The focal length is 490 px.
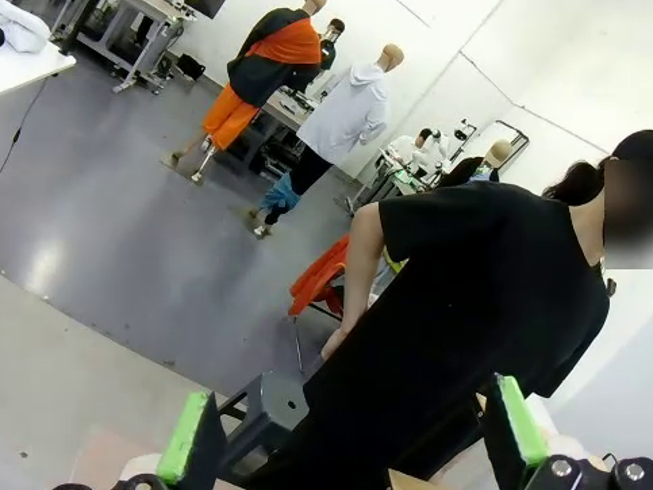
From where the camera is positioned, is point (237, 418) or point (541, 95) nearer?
point (237, 418)

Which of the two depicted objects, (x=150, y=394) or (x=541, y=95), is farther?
(x=541, y=95)

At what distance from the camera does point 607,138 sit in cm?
411.2

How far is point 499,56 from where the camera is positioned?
5.66m

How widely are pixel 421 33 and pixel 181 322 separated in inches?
186.41

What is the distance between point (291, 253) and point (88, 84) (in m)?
2.21

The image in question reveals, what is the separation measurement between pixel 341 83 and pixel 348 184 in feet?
10.15

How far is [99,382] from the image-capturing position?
1.66 m

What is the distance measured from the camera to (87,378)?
163.4cm

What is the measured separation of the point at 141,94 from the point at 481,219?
4188 mm

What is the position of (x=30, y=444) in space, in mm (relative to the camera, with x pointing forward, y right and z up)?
(1263, -935, -633)

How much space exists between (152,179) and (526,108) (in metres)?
4.59

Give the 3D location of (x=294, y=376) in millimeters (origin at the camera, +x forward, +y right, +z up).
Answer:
(2473, -166, -682)

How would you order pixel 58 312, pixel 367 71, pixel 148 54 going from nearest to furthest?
pixel 58 312
pixel 367 71
pixel 148 54

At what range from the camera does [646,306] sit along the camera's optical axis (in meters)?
1.87

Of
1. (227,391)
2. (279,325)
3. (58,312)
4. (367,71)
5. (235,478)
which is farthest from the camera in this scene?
(367,71)

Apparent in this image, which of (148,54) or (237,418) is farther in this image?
(148,54)

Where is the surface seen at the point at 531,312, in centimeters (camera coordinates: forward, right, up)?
(80.9, 36.3, -11.8)

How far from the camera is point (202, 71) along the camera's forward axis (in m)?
5.51

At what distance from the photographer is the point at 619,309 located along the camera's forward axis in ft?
6.54

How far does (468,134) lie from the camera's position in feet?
19.08

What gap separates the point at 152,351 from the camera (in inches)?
77.90

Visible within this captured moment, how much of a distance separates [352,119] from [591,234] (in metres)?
2.46
